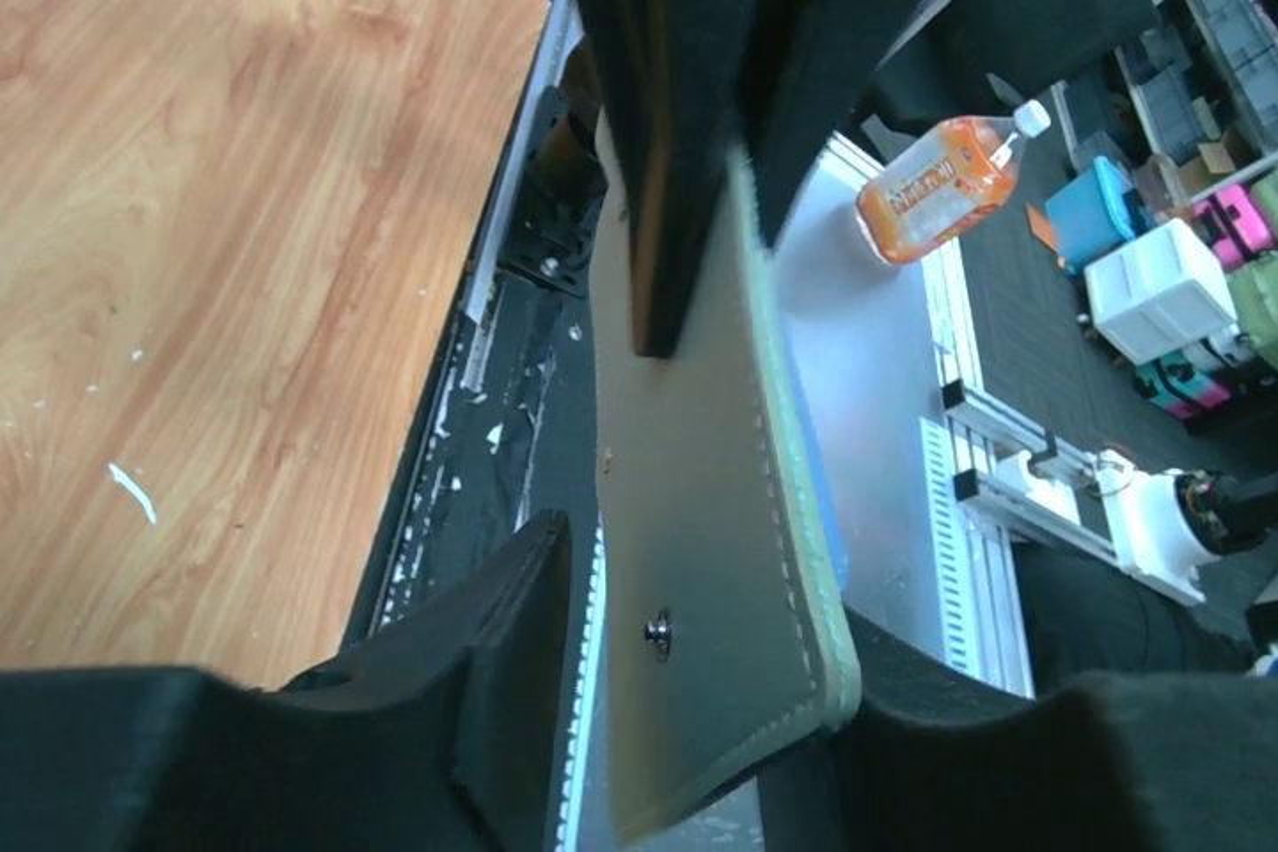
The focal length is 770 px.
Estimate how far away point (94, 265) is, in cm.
37.9
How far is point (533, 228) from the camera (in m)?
0.56
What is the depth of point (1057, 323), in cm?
347.6
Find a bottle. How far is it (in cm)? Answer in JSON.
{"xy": [945, 185], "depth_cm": 76.9}
